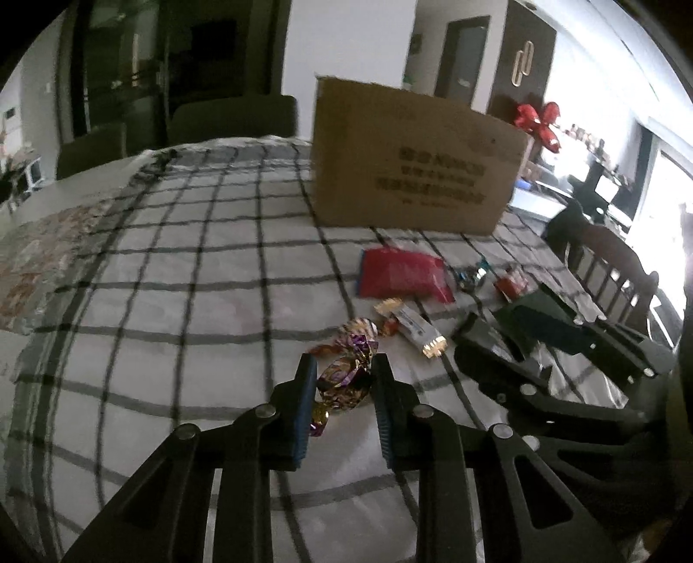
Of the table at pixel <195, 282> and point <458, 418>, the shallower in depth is point <458, 418>.
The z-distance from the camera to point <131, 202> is 0.286 meters.
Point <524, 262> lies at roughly 0.282 meters from the camera.
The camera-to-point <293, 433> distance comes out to 0.072 meters.
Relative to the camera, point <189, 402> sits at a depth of 0.128 meters.
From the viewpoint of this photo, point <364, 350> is 0.141 meters away.
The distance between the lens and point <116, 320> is 0.155 meters.
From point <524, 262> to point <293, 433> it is 0.333 meters.
